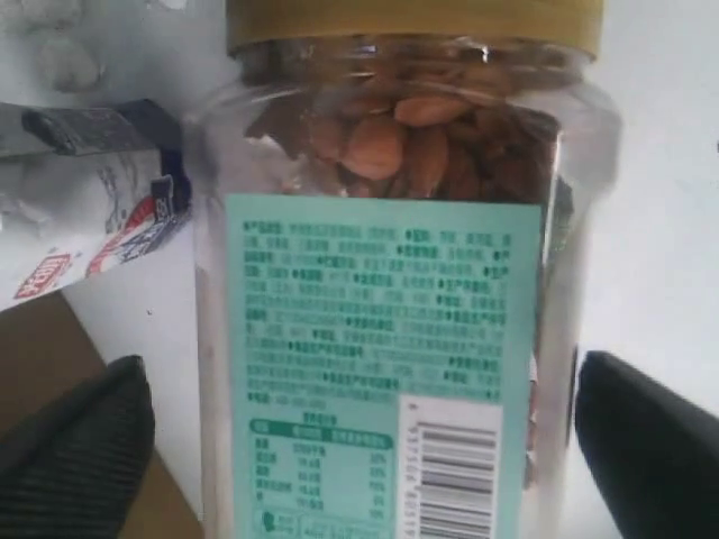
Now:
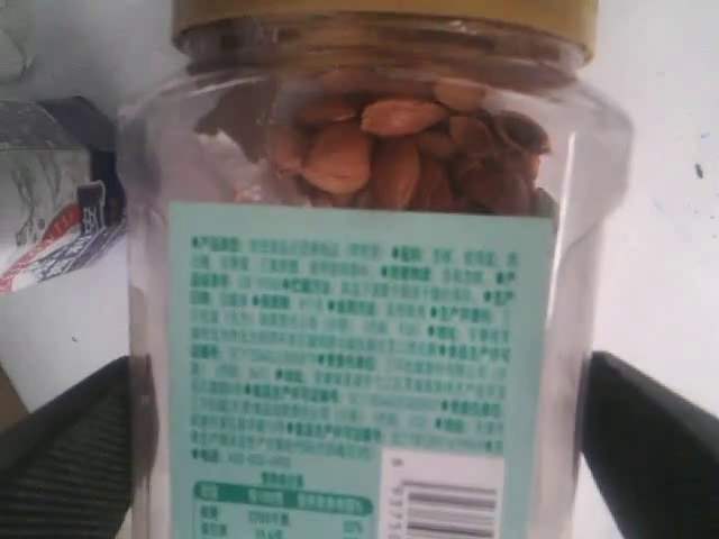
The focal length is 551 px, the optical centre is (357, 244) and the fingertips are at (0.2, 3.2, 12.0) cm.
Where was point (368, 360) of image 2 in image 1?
[387, 323]
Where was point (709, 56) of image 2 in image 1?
out of view
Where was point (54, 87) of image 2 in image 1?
[125, 91]
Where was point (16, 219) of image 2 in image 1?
[104, 211]
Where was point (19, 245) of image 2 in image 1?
[108, 232]
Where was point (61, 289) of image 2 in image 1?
[138, 269]
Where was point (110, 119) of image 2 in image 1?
[176, 121]
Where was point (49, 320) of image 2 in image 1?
[127, 296]
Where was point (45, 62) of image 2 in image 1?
[116, 71]
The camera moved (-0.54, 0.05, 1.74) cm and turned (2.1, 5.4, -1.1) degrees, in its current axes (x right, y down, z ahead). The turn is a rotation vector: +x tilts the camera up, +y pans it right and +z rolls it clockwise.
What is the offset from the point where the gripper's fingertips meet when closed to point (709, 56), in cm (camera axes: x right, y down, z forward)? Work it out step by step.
In image 1: out of view, so can't triangulate
Depth: about 17.0 cm
Right of the camera: about 10.7 cm
Down from the camera: about -5.7 cm
From the fingertips = (right, down, depth) - fingertips = (10.7, -5.7, 17.0) - (0.2, 3.2, 12.0) = (10.5, -8.9, 5.0) cm
Is that point where the fingertips would close? no
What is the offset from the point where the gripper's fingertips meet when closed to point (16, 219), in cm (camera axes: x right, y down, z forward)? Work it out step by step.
In image 1: (104, 211)
Lens distortion: small
Without the rotation = (104, 211) rotated by (-2.1, -5.4, 1.1) degrees = (39, 225)
Parallax in x = 39 - 16 = 23 px
Pixels from centre = 39 - 357 = -318 px
Depth = (focal length * move right - pixels from centre * move ahead) / parallax = (551 * (-0.54) - (-318) * 1.74) / 23 = (-297.54 - (-553.32)) / 23 = 255.78 / 23 = 11.1 cm
Right of the camera = (x - centre x) * depth / focal length = (16 - 357) * 11.1 / 551 = -6.9 cm
Down from the camera = (y - centre y) * depth / focal length = (219 - 244) * 11.1 / 551 = -0.5 cm
From the fingertips = (right, down, depth) - fingertips = (-6.9, -0.5, 11.1) - (0.2, 3.2, 12.0) = (-7.1, -3.7, -0.9) cm
Is that point where the fingertips would close? no
